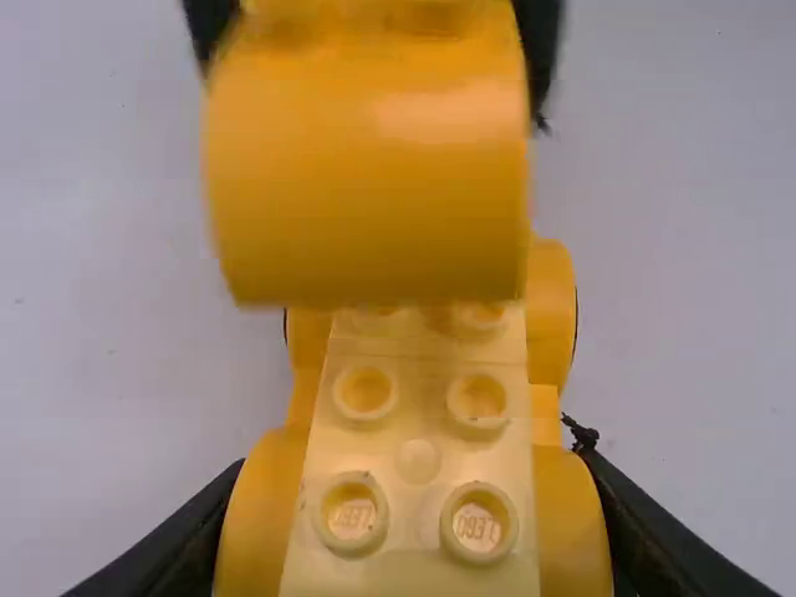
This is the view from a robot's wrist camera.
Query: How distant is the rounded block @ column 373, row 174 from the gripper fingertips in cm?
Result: Roughly 6.7 centimeters.
